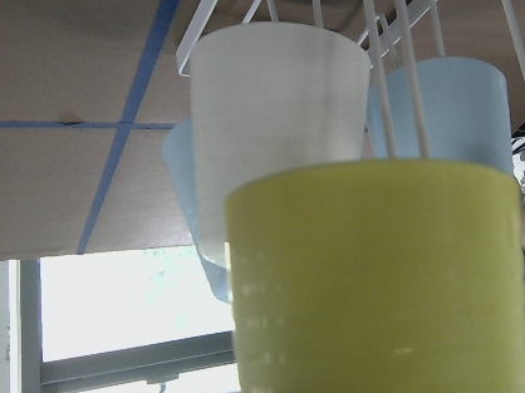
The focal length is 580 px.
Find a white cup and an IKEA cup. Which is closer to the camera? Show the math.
White cup: at (279, 88), depth ≈ 20.2 cm
IKEA cup: at (379, 295), depth ≈ 10.5 cm
Compare the depths: 10.5 < 20.2
Closer: IKEA cup
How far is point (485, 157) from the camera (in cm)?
25.7
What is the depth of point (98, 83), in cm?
38.1
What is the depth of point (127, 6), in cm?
31.5
